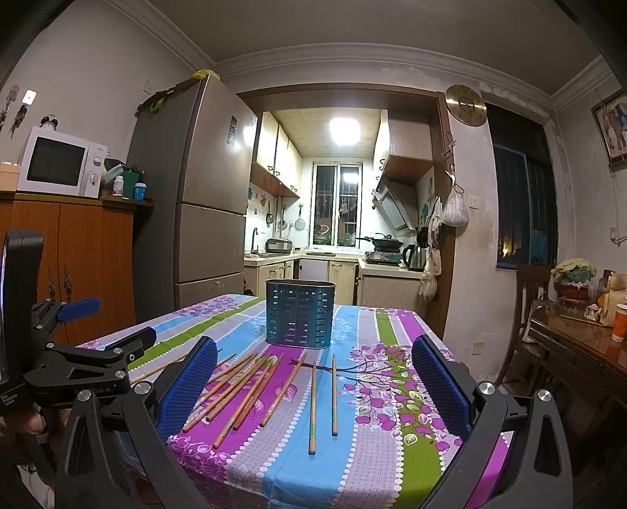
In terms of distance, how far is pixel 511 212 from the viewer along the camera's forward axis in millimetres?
1292

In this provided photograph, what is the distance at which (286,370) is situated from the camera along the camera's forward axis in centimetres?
40.7

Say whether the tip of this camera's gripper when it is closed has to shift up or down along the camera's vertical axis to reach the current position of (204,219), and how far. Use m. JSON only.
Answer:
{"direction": "up", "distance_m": 0.265}

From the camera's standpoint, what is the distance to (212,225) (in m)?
1.12

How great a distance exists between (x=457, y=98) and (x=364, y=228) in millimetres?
2522

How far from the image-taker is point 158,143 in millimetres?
948

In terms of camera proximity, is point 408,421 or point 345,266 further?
point 345,266

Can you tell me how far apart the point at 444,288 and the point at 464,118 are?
124.1 cm

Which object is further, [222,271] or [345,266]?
[345,266]

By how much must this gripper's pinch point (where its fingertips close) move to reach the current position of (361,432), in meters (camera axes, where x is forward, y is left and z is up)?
(0.114, -0.061, -0.169)

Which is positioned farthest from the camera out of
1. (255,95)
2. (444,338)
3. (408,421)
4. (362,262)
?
(362,262)

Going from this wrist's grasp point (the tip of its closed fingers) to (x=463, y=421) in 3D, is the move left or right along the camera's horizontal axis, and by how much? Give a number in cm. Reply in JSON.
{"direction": "right", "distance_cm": 5.3}

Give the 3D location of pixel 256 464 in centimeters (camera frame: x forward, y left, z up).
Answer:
(18.1, 5.7, -20.4)

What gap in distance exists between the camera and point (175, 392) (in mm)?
74

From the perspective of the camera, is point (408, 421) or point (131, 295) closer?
point (408, 421)

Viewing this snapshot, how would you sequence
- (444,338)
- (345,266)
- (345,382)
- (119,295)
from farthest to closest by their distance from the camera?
(345,266) > (444,338) > (119,295) > (345,382)

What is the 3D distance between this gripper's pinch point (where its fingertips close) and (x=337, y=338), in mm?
461

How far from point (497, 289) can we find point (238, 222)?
5.784 ft

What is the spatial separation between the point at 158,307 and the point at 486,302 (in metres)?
1.96

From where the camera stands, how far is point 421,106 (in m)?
1.42

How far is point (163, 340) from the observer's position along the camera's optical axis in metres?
0.46

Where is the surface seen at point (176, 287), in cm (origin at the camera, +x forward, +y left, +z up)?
(94.1, 59.3, -8.9)

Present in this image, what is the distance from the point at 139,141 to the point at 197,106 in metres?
0.49

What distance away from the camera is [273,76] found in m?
1.45

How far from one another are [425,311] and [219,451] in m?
1.76

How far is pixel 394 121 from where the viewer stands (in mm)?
1593

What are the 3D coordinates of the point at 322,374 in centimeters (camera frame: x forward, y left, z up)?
(39.6, -1.8, -19.0)
